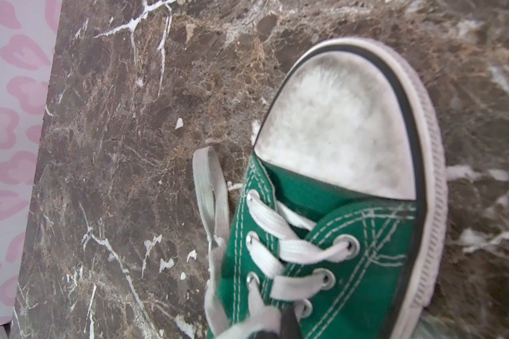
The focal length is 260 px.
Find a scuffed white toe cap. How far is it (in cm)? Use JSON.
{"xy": [332, 135], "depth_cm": 10.0}
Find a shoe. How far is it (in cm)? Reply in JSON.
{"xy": [332, 246], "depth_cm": 9.7}
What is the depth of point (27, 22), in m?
0.452
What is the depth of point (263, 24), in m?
0.178
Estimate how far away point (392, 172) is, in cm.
9.2
